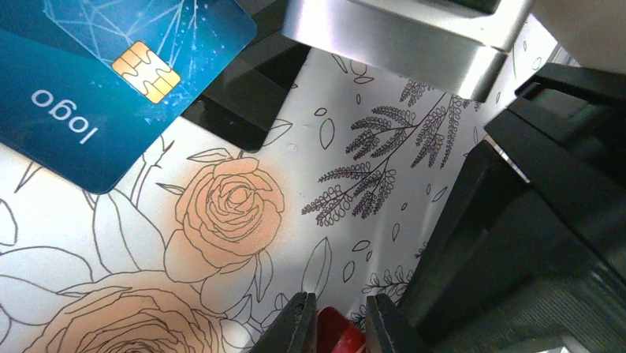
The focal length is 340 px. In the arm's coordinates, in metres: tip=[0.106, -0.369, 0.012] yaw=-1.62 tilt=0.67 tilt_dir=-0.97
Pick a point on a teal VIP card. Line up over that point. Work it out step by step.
Teal VIP card: pixel (109, 62)
Where the gripper would land: (328, 303)
Error right in the image ≈ -0.052 m
Error up in the image ≈ 0.062 m
Image right, in the arm's axes = (cos(yaw), sin(yaw)) = (cos(-1.62), sin(-1.62)) = (-0.049, -0.999)
Image up, in the arm's axes = (-sin(yaw), cos(yaw)) = (0.999, -0.049)
Move = error right × image right + error up × image up = -0.052 × (-0.049, -0.999) + 0.062 × (0.999, -0.049) = (0.064, 0.049) m
New position = tip + move = (0.106, -0.369) + (0.064, 0.049) = (0.170, -0.320) m
Length of the move = √(0.064² + 0.049²) = 0.081 m
Already lined up (within 0.02 m)? 0.081 ≥ 0.02, so no
